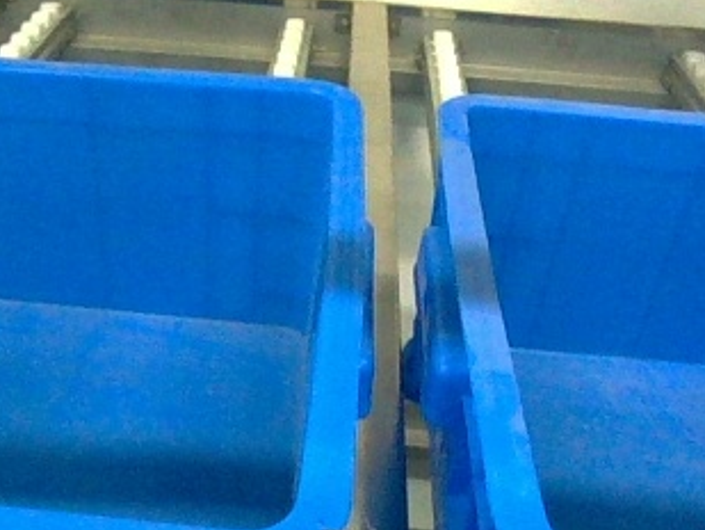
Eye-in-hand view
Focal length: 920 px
The point at [19, 44] is at a depth of 974 mm.
The point at [261, 419] has a depth from the camera of 502 mm.
Subtracting the depth of the point at [409, 503] from that of the point at [92, 284] gives 84 mm.
